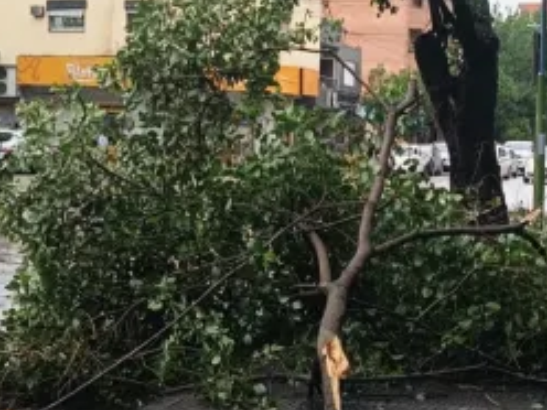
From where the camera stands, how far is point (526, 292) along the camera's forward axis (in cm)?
701

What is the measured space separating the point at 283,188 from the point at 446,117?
5.34 meters

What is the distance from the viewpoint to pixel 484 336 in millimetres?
7076

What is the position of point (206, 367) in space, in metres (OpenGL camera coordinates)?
(-0.40, -0.98, -6.88)

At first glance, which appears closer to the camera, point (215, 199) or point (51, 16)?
point (215, 199)

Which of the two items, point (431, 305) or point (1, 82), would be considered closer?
point (431, 305)

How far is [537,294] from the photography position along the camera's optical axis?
6983 millimetres

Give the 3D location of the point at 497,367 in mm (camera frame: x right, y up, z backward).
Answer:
(1392, -1009, -6935)

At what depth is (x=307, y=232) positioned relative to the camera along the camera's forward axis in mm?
6970

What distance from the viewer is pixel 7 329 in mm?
7395

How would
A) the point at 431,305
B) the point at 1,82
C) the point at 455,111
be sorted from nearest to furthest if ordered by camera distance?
the point at 431,305, the point at 455,111, the point at 1,82

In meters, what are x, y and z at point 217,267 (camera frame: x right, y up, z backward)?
(-0.35, -0.39, -7.11)

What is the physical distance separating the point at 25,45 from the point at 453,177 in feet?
113

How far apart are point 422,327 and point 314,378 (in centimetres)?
88

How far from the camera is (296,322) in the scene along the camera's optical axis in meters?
7.31

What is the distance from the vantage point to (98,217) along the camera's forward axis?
24.3 ft

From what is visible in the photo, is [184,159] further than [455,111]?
No

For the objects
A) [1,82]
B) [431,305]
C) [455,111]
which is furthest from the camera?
[1,82]

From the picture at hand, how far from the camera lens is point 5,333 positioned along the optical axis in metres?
7.30

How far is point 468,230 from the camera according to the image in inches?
254

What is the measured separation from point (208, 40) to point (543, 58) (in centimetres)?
1397

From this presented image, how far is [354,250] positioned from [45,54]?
37.5 m

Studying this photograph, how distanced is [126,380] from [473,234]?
2316 mm
